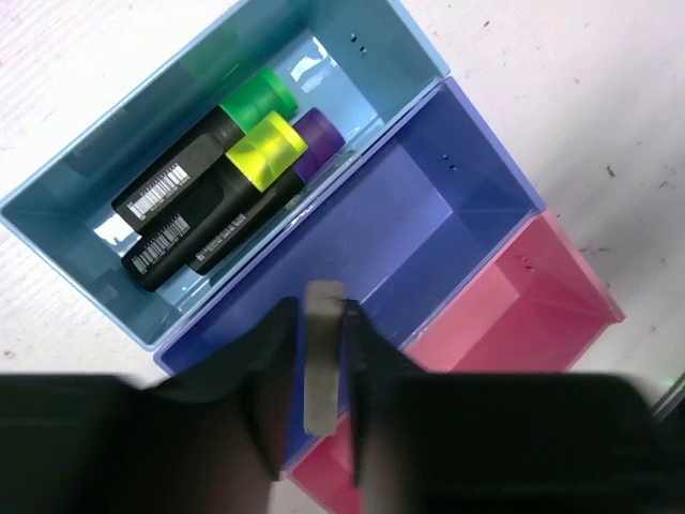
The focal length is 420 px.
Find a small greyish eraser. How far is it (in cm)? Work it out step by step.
Pixel: (324, 359)
Edge pixels: (324, 437), (325, 280)
Size in pixels = sqrt((325 - 324)^2 + (437 - 280)^2) = 157 px
Actual size: about 5.4 cm
Distance from the camera = focal length * actual size / size in pixels = 420 * 5.4 / 157 = 14.4 cm
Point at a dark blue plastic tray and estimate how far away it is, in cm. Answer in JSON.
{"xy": [428, 214], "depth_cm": 25.5}
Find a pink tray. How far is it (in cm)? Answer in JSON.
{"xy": [535, 311], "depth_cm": 25.8}
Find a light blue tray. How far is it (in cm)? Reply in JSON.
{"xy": [64, 214], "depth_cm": 19.0}
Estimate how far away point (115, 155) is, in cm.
18.2
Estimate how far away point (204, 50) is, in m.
0.163
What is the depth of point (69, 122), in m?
0.209
